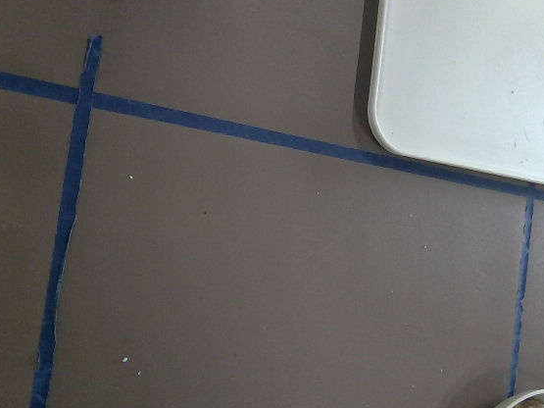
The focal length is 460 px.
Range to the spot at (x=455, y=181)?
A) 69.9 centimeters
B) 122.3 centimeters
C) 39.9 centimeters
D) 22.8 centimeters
C) 39.9 centimeters
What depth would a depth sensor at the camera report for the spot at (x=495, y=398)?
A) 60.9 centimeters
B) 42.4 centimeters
B) 42.4 centimeters
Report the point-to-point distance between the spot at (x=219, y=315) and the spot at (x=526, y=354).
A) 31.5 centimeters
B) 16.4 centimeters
A) 31.5 centimeters
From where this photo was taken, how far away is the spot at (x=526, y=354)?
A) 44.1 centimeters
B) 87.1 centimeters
A) 44.1 centimeters
